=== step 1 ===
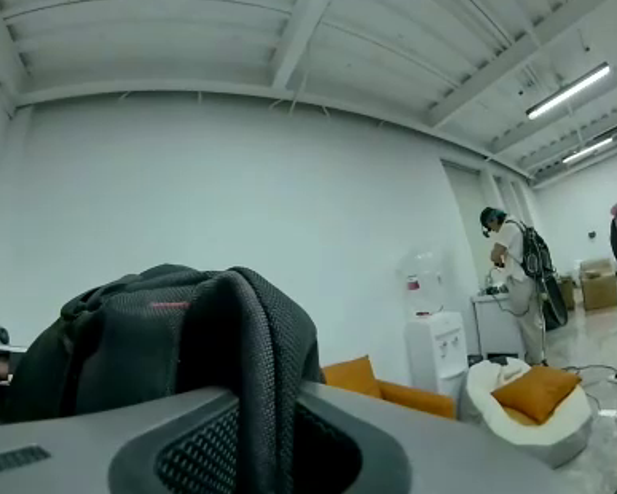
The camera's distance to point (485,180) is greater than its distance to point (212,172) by 7.2 ft.
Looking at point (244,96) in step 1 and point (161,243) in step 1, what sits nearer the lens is point (161,243) in step 1.
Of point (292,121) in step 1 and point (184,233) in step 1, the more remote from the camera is point (292,121) in step 1.
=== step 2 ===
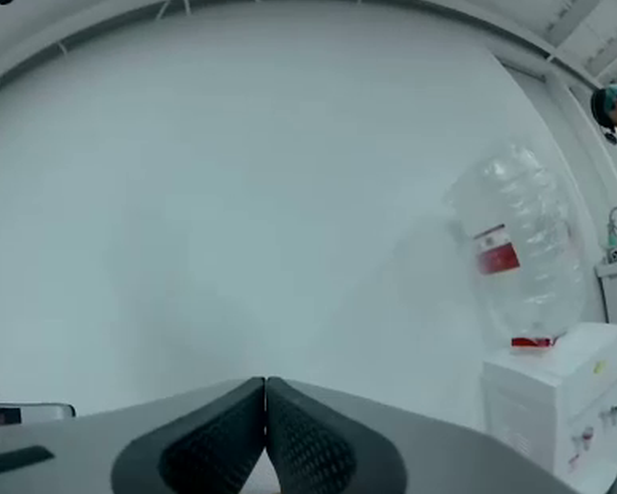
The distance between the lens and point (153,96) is 2.4 ft.
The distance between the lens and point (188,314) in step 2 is 1.8 ft.
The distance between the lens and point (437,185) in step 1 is 8.8 ft.
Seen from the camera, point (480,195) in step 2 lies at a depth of 1.8 ft.
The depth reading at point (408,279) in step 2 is 2.3 ft.
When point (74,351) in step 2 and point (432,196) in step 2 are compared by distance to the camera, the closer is point (74,351) in step 2.
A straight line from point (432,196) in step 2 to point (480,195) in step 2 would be 0.8 ft long.
